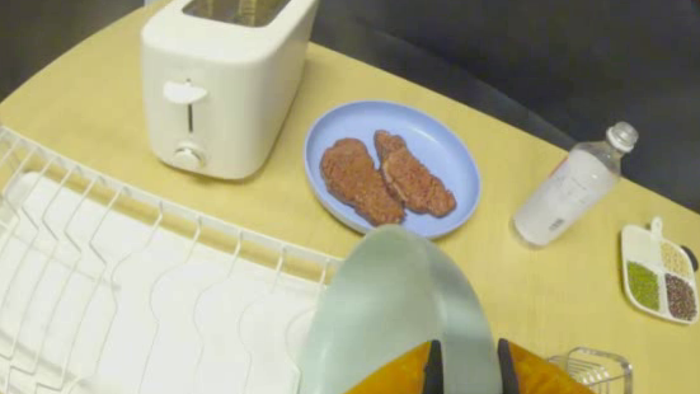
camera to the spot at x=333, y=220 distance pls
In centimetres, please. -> 43.6 centimetres
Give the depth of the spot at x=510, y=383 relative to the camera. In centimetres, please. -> 10.8 centimetres
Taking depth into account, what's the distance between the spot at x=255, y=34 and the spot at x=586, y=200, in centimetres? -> 37.6 centimetres
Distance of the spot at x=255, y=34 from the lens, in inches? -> 13.8 inches
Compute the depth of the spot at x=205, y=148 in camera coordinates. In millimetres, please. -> 399 millimetres
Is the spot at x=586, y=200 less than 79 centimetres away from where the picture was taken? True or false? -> true
